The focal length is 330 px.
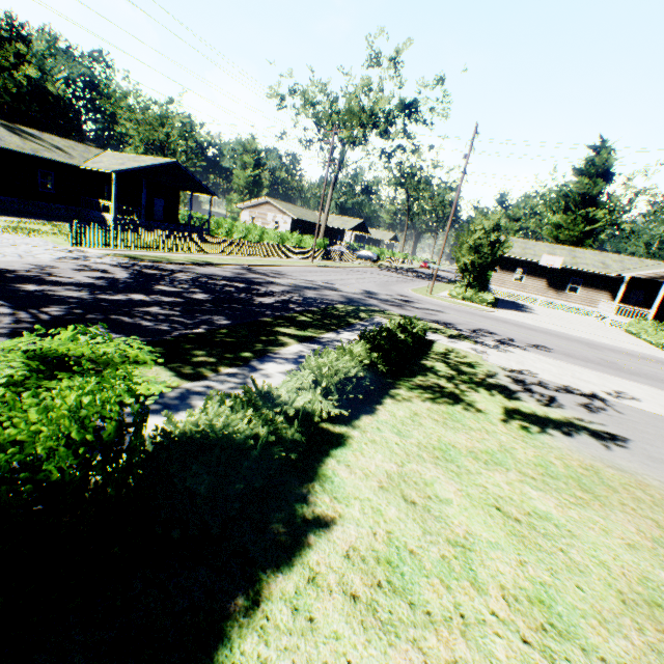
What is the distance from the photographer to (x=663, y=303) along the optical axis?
30547mm

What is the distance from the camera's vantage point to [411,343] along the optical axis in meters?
9.48

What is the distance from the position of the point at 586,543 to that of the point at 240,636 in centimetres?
420

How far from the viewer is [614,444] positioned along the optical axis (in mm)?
6957

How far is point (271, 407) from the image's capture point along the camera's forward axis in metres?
4.42

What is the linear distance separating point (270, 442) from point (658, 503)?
20.2ft

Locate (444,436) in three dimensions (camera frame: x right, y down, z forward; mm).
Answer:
(2017, 1868, 5949)

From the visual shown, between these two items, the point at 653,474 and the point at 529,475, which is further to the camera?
the point at 653,474

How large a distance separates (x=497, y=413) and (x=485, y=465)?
235 centimetres

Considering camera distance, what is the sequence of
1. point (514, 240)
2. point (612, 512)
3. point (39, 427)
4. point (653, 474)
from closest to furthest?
1. point (39, 427)
2. point (612, 512)
3. point (653, 474)
4. point (514, 240)

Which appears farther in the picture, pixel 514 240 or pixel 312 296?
pixel 514 240

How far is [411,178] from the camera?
206ft

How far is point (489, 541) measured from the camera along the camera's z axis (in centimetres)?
387

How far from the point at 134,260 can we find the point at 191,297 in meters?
6.56

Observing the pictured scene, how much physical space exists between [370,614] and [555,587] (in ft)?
6.86

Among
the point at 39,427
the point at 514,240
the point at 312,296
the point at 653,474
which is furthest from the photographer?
the point at 514,240

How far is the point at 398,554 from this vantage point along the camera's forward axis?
11.4 ft

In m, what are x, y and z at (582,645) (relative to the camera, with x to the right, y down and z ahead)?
(2.22, 2.79, 2.95)

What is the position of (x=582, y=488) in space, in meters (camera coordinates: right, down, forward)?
(3.96, 2.47, 5.24)

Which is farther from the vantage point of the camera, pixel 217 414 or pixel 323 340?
pixel 323 340

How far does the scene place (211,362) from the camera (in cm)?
676

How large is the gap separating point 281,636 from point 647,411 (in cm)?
1154

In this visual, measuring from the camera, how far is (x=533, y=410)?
789 centimetres
